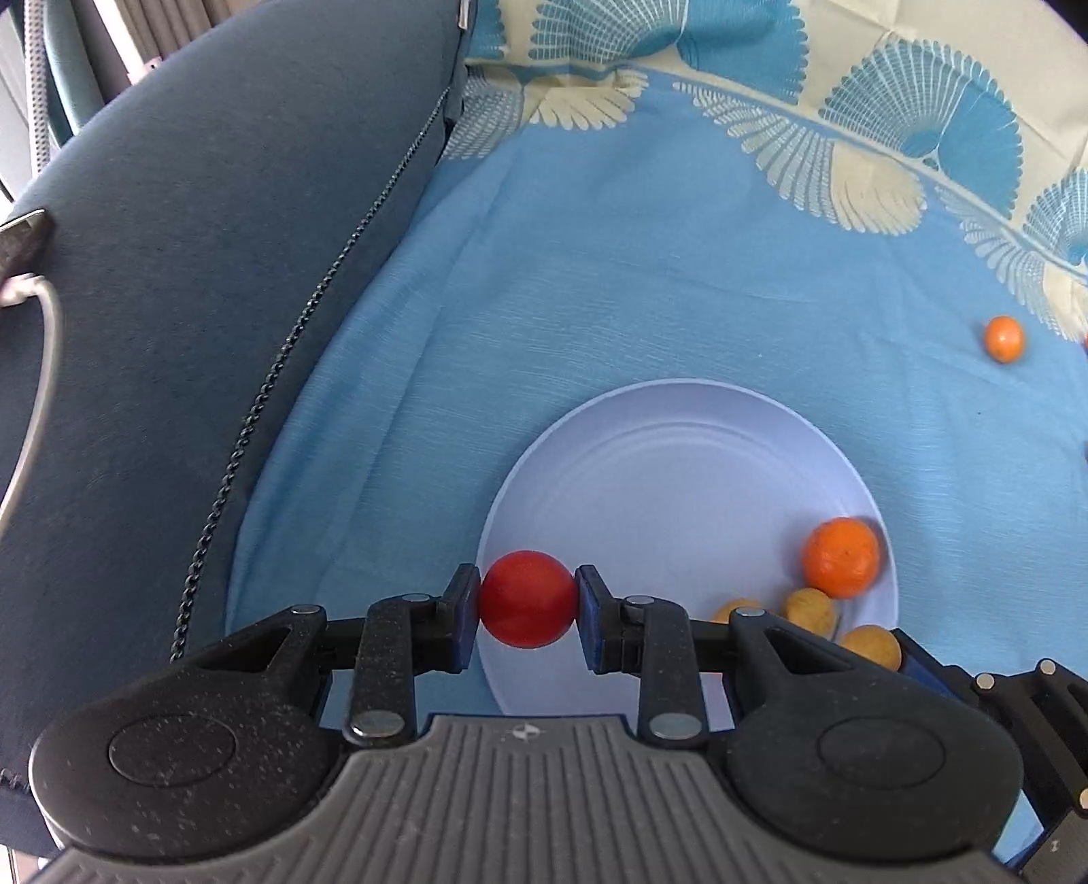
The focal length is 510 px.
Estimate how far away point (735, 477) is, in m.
0.23
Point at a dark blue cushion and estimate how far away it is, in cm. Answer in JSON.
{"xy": [205, 305], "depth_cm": 17.4}
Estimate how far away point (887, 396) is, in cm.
26.0
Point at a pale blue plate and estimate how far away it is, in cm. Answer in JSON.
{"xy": [667, 464], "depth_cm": 23.3}
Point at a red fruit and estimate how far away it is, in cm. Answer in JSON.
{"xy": [528, 598], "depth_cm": 12.8}
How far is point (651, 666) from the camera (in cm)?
7.6
